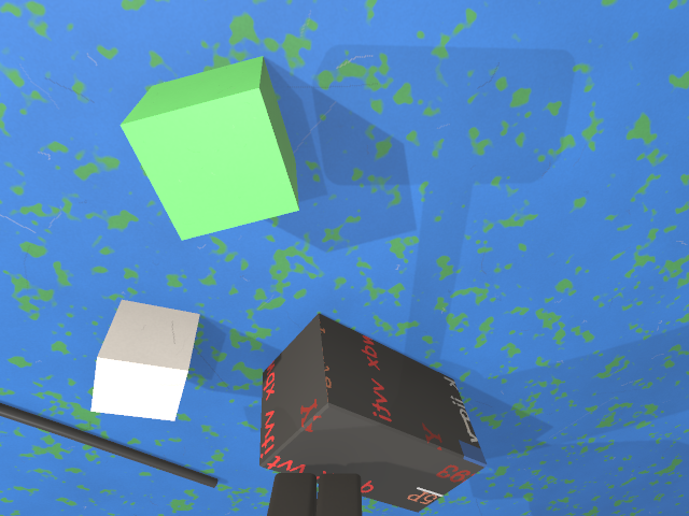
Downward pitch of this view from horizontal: 54 degrees
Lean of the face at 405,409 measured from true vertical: 0 degrees
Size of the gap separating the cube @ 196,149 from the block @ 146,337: 0.05 meters
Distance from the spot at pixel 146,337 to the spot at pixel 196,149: 0.08 meters
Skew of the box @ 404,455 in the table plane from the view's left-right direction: 38 degrees
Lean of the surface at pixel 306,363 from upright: 0 degrees
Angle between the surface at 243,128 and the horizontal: 0 degrees
